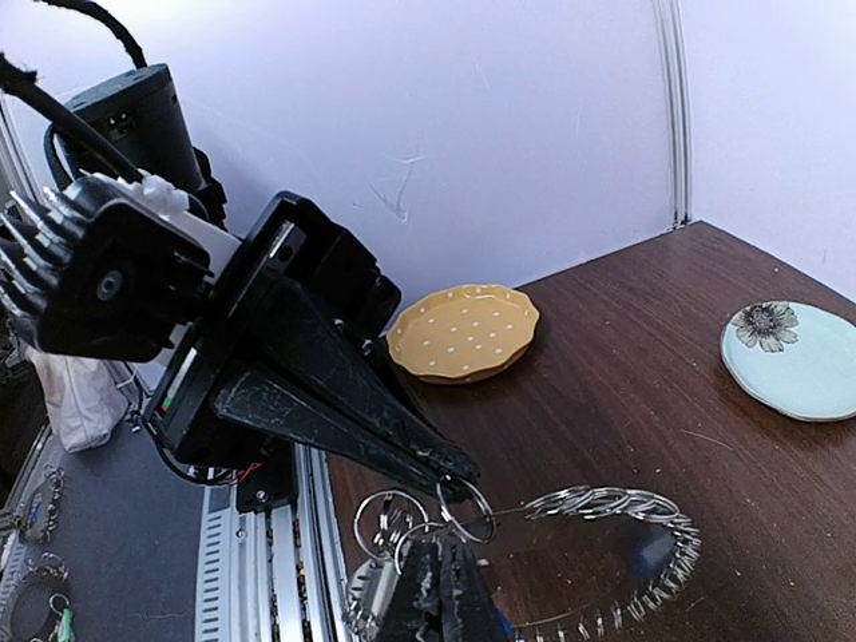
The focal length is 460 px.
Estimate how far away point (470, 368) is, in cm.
51.9
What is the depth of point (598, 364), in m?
0.488
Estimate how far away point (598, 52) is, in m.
0.596
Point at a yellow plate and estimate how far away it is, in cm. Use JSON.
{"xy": [464, 333], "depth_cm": 57.9}
